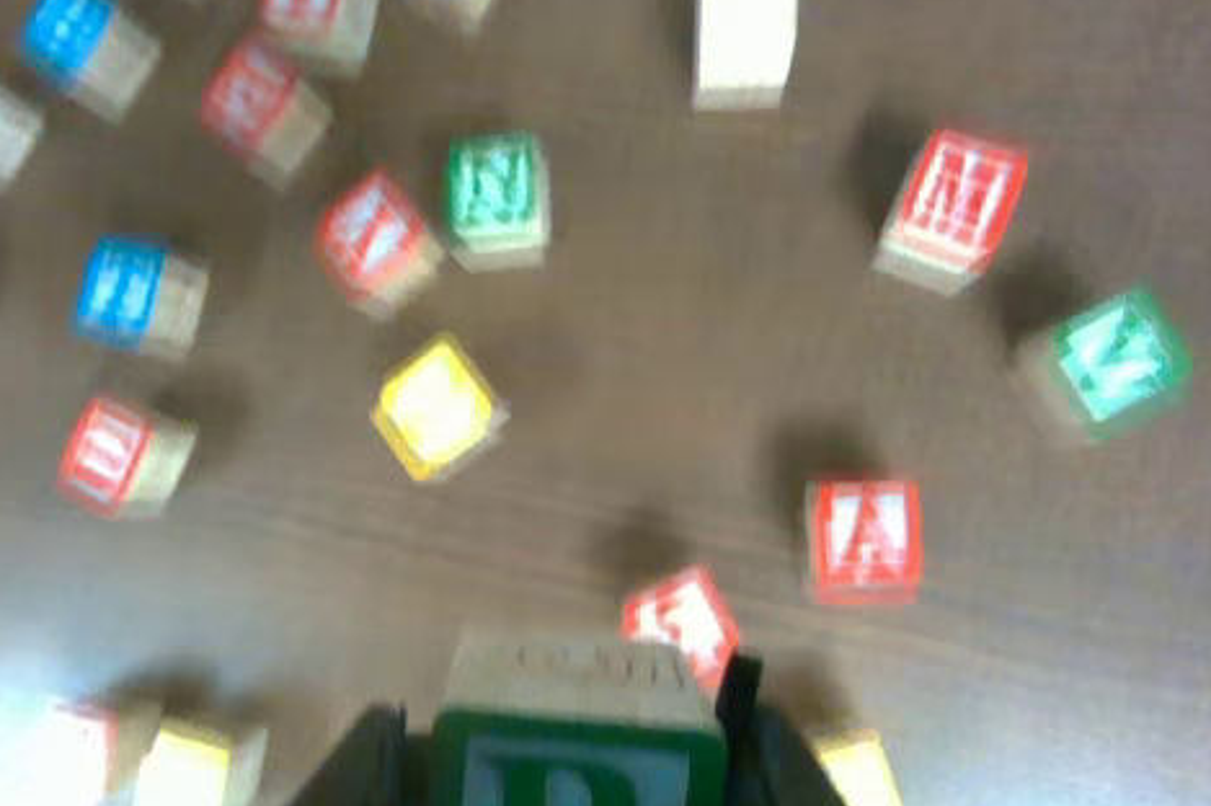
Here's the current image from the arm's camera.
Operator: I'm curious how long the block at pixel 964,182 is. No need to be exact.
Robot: 0.05 meters
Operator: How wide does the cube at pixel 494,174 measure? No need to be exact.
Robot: 0.04 meters
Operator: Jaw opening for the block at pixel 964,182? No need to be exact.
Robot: 0.03 meters
